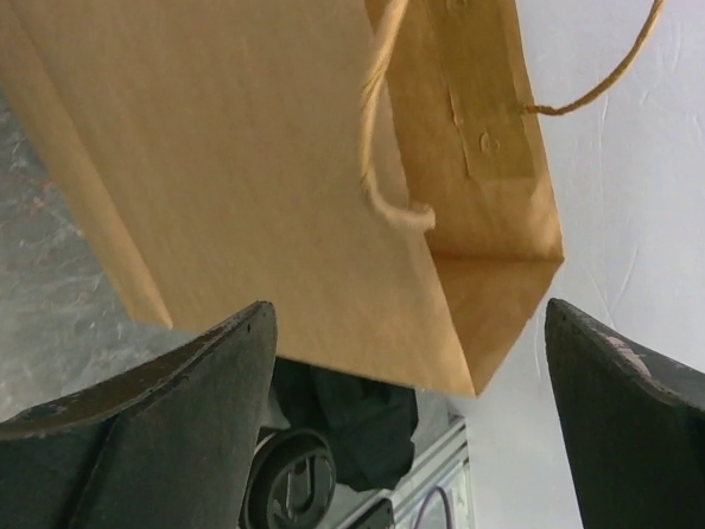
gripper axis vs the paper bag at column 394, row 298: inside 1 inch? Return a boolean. false
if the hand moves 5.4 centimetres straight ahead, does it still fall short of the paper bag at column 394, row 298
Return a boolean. false
